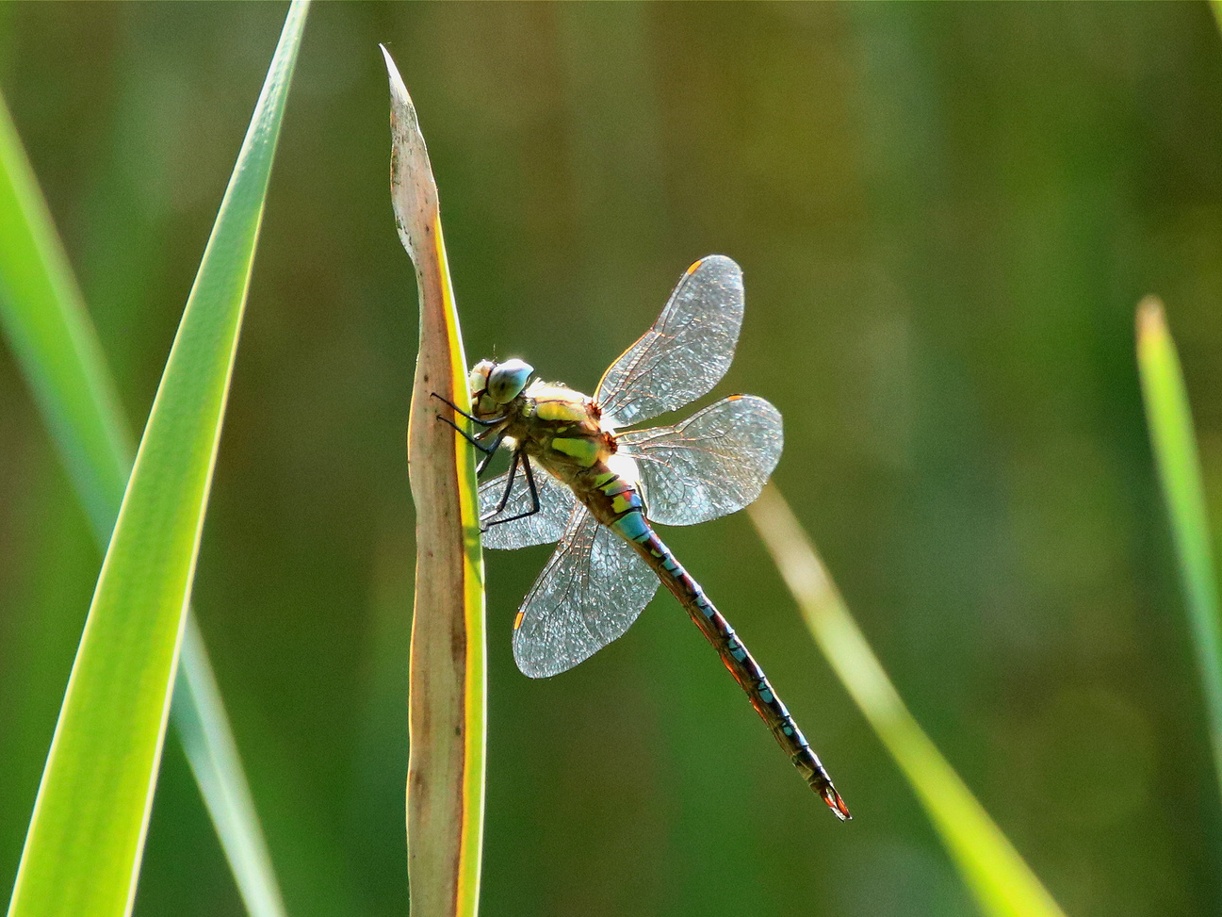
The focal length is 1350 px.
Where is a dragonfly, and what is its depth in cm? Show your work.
Location: (631, 489)
Endpoints: (616, 360), (840, 818)
Apparent size = sqrt((840 - 616)**2 + (818 - 360)**2) = 510 px
Physical size ~ 5.6 cm
Distance from the camera = focal length * physical size / apparent size = 1350 * 5.6 / 510 = 14.8 cm
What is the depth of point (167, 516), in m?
0.078
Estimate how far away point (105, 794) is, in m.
0.078
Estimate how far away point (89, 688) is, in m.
0.077
